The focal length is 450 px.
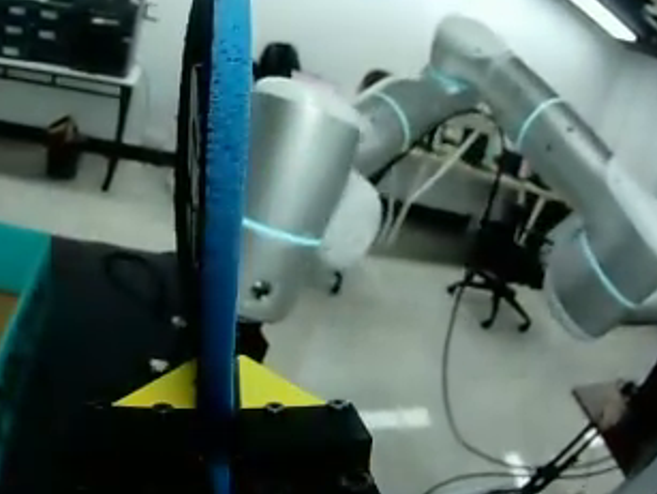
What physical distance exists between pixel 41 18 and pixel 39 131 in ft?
3.232

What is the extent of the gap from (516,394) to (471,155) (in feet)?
6.323

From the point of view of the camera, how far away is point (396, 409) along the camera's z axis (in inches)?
76.75

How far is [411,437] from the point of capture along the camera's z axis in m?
1.825

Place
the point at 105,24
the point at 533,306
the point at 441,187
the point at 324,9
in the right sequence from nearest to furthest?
the point at 105,24
the point at 324,9
the point at 533,306
the point at 441,187

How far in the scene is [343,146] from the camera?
0.342m

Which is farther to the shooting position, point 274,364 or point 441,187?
point 441,187

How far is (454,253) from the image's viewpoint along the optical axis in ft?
12.169

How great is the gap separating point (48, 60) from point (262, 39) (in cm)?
143.4

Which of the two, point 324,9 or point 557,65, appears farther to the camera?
point 557,65

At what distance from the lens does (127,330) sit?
0.752m

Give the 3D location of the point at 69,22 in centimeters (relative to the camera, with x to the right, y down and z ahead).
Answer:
(-146.1, -130.1, 206.4)

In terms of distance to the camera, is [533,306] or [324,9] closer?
[324,9]

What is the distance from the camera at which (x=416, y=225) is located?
393.5 centimetres

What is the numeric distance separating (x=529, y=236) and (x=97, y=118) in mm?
3264

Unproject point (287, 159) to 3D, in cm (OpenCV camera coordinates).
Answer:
(-2.9, -6.3, 32.3)

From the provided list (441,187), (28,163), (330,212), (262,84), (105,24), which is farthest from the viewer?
(441,187)

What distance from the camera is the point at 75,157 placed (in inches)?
101.20

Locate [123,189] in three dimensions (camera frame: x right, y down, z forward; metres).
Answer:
(-1.320, -0.361, 2.686)

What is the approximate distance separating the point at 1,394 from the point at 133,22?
2.413 metres

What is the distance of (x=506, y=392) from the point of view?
7.584 ft

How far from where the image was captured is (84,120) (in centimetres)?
276.4

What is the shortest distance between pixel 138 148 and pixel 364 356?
6.970 feet
